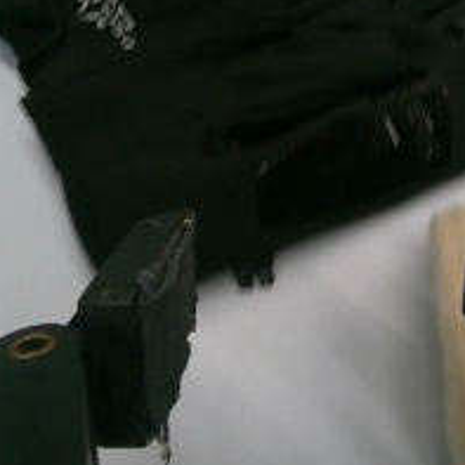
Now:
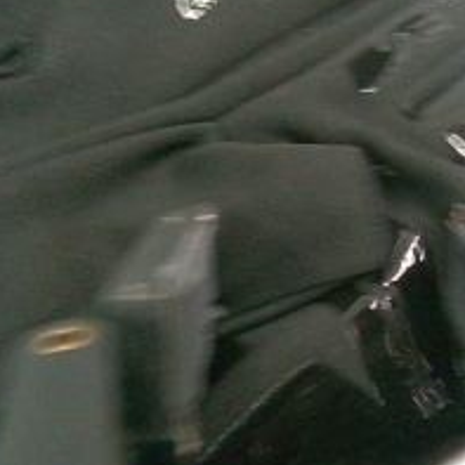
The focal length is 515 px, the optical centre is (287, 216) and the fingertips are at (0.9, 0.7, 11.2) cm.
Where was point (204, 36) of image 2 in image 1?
out of view
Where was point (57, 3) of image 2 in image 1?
out of view
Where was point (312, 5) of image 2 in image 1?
out of view
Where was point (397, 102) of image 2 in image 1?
[414, 10]
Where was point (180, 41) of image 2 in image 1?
out of view
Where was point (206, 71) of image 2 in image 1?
out of view
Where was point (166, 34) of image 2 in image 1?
out of view
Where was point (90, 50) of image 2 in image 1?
out of view
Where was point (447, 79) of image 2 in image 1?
[446, 2]
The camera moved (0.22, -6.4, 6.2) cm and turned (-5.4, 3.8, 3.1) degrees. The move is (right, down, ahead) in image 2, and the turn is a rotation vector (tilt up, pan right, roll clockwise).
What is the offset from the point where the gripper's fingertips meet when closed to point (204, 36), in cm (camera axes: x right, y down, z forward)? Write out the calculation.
In image 1: out of view, so can't triangulate
Depth: about 10.7 cm
Right of the camera = (x - centre x) * depth / focal length = (204 - 287) * 10.7 / 515 = -1.7 cm
Down from the camera = (y - centre y) * depth / focal length = (36 - 216) * 10.7 / 515 = -3.7 cm
Offset = (right, down, depth) - fingertips = (-1.7, -3.7, 10.7) - (0.9, 0.7, 11.2) = (-2.6, -4.4, -0.5) cm
Would closing now pinch that exact spot? no
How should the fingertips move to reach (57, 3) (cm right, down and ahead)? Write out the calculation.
In image 1: out of view, so can't triangulate
Depth: about 10.5 cm
Right of the camera = (x - centre x) * depth / focal length = (57 - 287) * 10.5 / 515 = -4.7 cm
Down from the camera = (y - centre y) * depth / focal length = (3 - 216) * 10.5 / 515 = -4.3 cm
Offset = (right, down, depth) - fingertips = (-4.7, -4.3, 10.5) - (0.9, 0.7, 11.2) = (-5.6, -5.0, -0.7) cm
Would closing now pinch that exact spot? no
